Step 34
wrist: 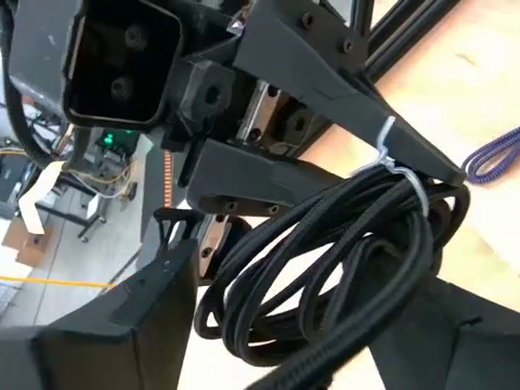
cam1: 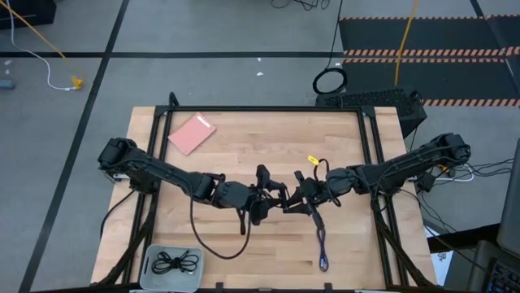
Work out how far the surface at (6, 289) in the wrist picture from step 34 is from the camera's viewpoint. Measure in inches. Around 204.8 inches
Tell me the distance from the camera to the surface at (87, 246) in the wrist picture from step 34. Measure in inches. Around 171.5 inches
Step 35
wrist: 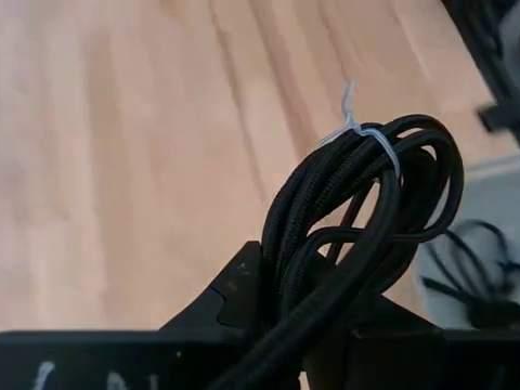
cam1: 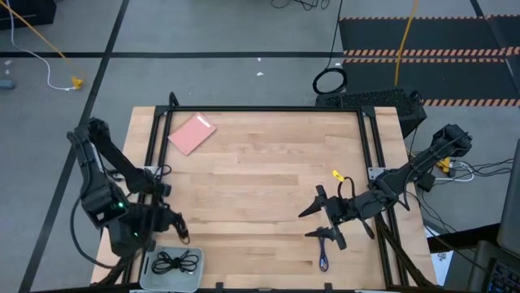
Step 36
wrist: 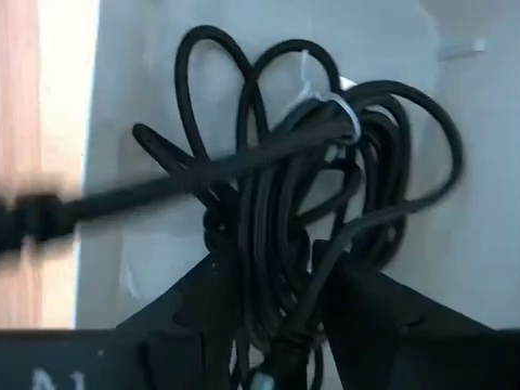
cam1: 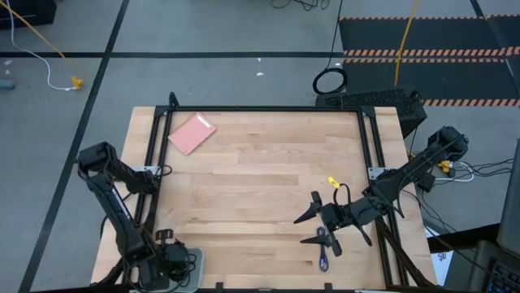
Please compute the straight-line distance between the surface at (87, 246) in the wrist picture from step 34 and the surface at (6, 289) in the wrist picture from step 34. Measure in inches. Around 82.6 inches
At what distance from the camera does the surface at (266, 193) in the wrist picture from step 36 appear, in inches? Around 4.2 inches
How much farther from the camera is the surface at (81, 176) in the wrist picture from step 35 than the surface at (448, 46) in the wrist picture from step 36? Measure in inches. 9.9 inches
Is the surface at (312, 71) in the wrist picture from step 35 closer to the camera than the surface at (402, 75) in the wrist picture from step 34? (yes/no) Yes
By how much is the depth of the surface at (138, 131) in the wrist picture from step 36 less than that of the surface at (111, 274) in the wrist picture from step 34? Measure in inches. 126.6 inches
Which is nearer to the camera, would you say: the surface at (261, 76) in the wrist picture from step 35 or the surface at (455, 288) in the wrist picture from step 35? The surface at (455, 288) in the wrist picture from step 35
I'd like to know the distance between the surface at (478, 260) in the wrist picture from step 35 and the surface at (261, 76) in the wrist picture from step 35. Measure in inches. Around 10.9 inches
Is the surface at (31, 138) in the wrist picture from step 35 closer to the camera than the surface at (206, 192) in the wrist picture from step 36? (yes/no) No
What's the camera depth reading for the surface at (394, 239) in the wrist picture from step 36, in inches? Around 5.5 inches
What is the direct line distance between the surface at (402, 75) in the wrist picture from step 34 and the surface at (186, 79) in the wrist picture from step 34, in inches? Around 15.7 inches
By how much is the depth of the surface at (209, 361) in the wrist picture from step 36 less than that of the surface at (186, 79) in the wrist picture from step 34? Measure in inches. 2.6 inches
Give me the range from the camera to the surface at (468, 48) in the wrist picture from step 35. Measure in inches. Around 14.2 inches
